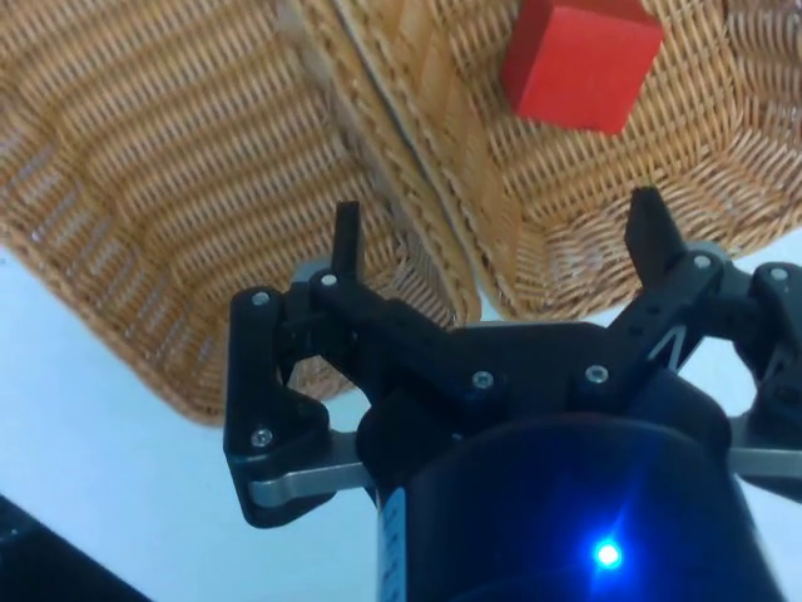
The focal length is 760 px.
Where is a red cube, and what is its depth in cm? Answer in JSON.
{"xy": [580, 55], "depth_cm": 32.7}
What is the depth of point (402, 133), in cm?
35.1
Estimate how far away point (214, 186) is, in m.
0.42
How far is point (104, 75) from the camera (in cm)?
37.9
